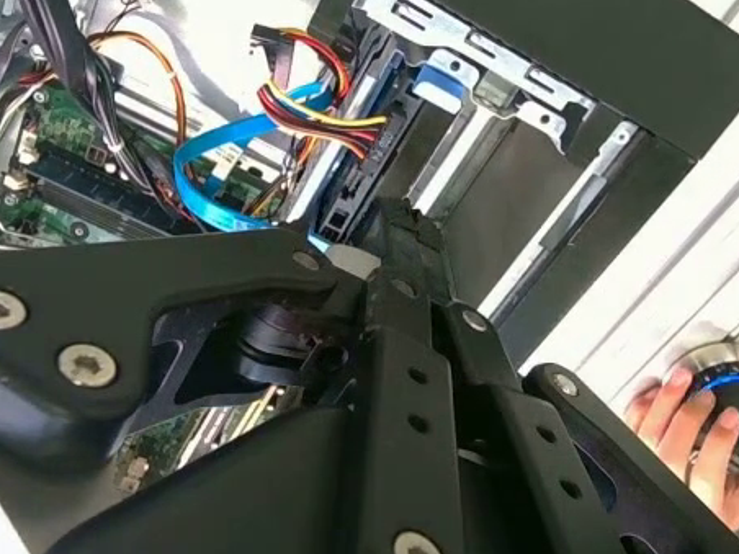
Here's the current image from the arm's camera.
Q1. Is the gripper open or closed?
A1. The gripper appears to be closed, with its fingers together.

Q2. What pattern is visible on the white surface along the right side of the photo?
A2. Straight parallel lines

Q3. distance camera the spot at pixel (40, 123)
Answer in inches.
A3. 14

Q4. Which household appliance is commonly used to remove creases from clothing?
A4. An iron

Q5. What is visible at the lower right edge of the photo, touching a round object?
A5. A human hand

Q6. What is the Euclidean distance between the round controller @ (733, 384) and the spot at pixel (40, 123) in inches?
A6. 19

